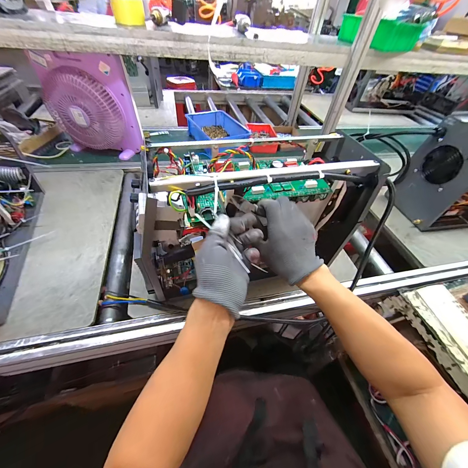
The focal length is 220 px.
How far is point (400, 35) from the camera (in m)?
0.72
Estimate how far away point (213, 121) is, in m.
0.99
